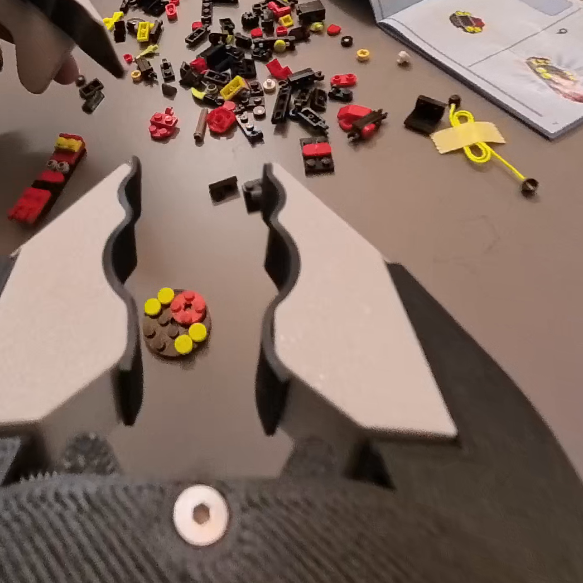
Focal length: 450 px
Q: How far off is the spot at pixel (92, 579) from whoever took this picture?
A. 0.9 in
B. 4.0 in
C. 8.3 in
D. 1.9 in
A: D.
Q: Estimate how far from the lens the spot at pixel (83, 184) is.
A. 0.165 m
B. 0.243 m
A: B.
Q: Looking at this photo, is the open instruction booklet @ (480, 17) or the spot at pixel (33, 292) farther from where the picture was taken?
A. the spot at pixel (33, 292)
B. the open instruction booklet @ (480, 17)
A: B.
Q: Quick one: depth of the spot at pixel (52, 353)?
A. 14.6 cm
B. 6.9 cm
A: B.
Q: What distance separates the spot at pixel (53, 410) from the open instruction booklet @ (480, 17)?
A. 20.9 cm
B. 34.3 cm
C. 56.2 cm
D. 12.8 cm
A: B.
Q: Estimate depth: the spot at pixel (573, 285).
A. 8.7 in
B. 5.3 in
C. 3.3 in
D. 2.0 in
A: A.
